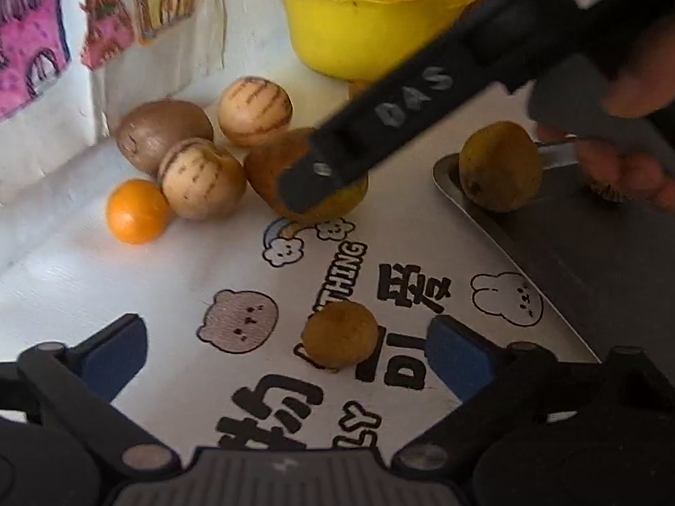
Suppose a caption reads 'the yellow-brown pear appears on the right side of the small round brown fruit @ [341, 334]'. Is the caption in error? no
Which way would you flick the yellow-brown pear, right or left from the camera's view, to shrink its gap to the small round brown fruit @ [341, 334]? left
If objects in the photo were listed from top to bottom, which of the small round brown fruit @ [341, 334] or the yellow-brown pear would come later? the small round brown fruit
